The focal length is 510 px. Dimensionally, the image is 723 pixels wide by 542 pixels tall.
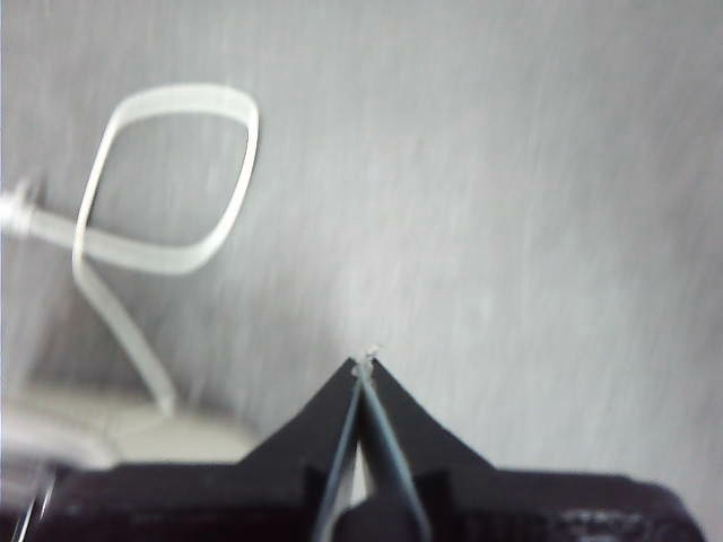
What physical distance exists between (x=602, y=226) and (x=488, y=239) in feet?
0.282

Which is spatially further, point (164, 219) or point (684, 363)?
point (164, 219)

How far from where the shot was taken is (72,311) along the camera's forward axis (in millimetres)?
460

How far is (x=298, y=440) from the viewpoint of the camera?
0.086 m

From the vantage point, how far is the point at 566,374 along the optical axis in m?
0.375

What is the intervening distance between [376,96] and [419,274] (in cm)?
16.8

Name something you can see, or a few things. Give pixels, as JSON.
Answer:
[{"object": "looped white cord", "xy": [171, 182]}]

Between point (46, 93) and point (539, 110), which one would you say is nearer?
point (539, 110)

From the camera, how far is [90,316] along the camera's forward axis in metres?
0.456

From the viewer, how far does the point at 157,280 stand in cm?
45.2

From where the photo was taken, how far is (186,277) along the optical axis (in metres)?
0.448

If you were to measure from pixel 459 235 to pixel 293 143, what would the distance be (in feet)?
0.564

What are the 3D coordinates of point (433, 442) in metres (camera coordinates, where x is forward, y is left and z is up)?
(0.088, -0.011, -0.030)

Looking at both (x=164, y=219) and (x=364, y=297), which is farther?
(x=164, y=219)

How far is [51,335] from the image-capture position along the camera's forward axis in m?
0.457

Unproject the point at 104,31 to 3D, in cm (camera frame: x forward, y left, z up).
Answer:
(52.5, 27.3, 24.5)

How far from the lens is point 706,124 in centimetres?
39.7

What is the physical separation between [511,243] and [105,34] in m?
0.458
